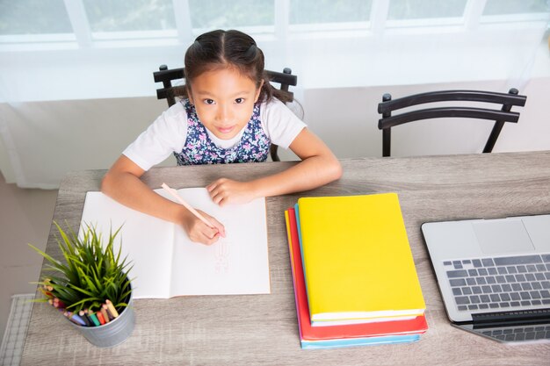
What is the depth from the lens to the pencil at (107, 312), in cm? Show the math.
Opposite edges: (104, 303), (112, 320)
Real size across the view: about 2.8 cm
Size in the image = sqrt((112 - 104)^2 + (320 - 303)^2) = 19 px
Focal length: about 460 px
Depth = focal length * real size / size in the image = 460 * 2.8 / 19 = 67.8 cm
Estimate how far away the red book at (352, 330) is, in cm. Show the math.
Opposite edges: (284, 214), (427, 329)
Real size across the view: about 30.8 cm
Size in the image = sqrt((427 - 284)^2 + (329 - 214)^2) = 184 px
Depth = focal length * real size / size in the image = 460 * 30.8 / 184 = 77.0 cm
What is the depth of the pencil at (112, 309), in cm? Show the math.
Opposite edges: (106, 300), (116, 317)
Real size across the view: about 3.1 cm
Size in the image = sqrt((116 - 106)^2 + (317 - 300)^2) = 20 px
Depth = focal length * real size / size in the image = 460 * 3.1 / 20 = 71.3 cm
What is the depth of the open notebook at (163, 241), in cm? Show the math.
Opposite edges: (80, 230), (267, 223)
Real size across the view: about 35.9 cm
Size in the image = sqrt((267 - 80)^2 + (230 - 223)^2) = 187 px
Depth = focal length * real size / size in the image = 460 * 35.9 / 187 = 88.3 cm
